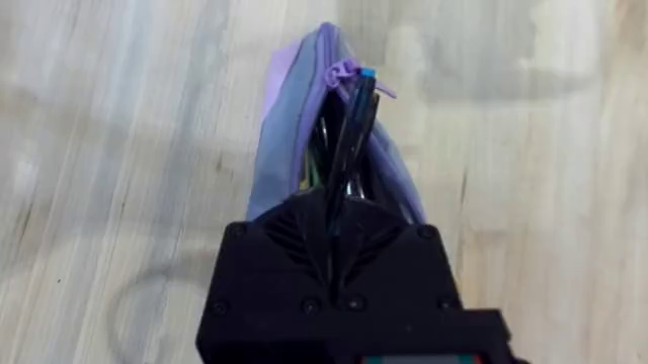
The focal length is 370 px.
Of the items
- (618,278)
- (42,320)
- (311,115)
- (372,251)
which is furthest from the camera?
(618,278)

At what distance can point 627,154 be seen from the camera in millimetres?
366

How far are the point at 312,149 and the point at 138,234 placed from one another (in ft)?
0.52

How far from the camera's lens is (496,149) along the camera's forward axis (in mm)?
341

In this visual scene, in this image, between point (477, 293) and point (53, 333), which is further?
point (477, 293)

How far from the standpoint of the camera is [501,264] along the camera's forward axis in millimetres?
329

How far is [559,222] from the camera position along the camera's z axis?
13.54 inches

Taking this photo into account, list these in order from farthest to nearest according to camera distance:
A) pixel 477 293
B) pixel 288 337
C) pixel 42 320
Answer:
1. pixel 477 293
2. pixel 42 320
3. pixel 288 337

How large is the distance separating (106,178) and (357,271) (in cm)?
24.0

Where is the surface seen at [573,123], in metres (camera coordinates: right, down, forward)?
(0.237, -0.052, 0.358)

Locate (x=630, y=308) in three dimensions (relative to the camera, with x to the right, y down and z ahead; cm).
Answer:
(28.3, 12.4, 34.7)

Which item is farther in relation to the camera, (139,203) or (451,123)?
(451,123)

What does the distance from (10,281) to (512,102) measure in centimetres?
43.3

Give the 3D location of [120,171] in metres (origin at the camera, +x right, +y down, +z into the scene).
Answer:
(-0.158, -0.004, 0.282)

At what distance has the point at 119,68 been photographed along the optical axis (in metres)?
0.29

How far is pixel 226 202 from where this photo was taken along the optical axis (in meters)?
0.29

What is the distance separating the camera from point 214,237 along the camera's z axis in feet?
0.95

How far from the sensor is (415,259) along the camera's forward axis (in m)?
0.13

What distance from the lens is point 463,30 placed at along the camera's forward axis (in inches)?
13.67

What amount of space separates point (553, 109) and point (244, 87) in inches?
11.41

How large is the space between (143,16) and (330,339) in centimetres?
30.3

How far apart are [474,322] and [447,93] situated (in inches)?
10.68

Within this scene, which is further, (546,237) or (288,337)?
(546,237)
